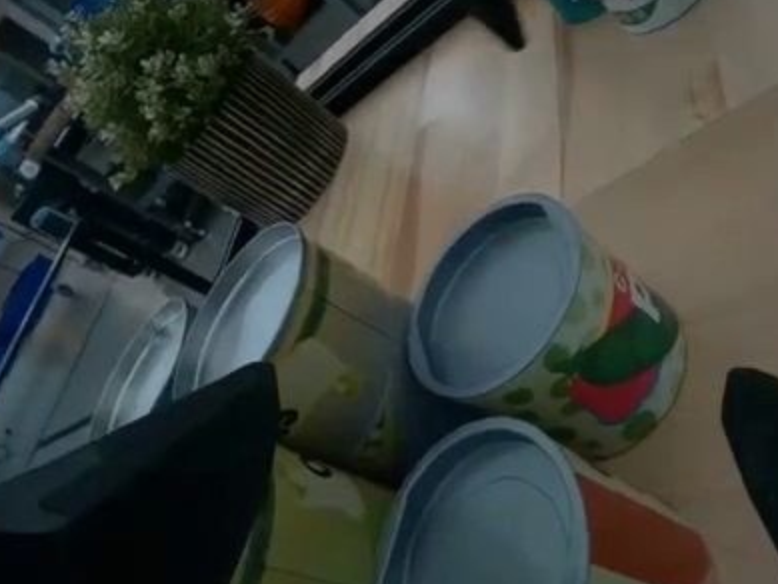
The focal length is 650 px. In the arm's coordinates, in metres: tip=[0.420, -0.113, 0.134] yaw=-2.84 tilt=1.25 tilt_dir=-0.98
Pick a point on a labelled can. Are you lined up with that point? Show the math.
Labelled can: at (527, 543)
Where the gripper would land if lowered straight down: (751, 573)
Gap right in the picture ≈ -0.028 m
Gap up in the picture ≈ -0.003 m
Picture right, in the arm's axes = (cos(yaw), sin(yaw)) = (cos(-2.84), sin(-2.84)) = (-0.955, -0.297)
Picture up, in the arm's axes = (-sin(yaw), cos(yaw)) = (0.297, -0.955)
Move = gap right × picture right + gap up × picture up = -0.028 × (-0.955, -0.297) + (-0.003) × (0.297, -0.955) = (0.026, 0.011) m
Target = tip + move = (0.420, -0.113) + (0.026, 0.011) = (0.446, -0.102) m
Distance to move = √(0.026² + 0.011²) = 0.028 m
Lined up (within 0.02 m)? 0.028 ≥ 0.02, so no
